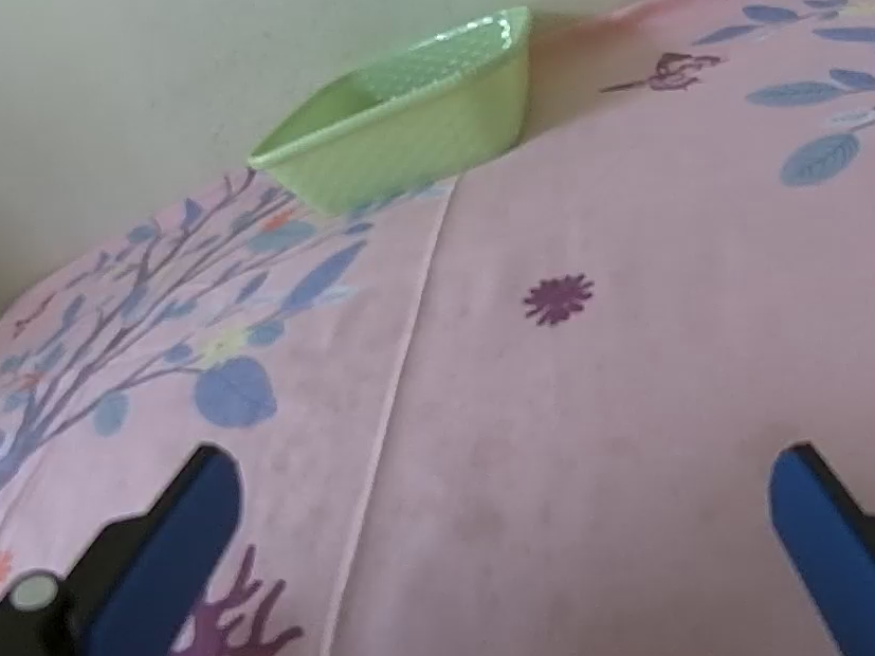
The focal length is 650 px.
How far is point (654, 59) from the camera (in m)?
0.40
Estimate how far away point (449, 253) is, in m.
0.29
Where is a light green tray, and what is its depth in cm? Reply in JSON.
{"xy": [414, 117], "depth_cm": 33.1}
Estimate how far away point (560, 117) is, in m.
0.37
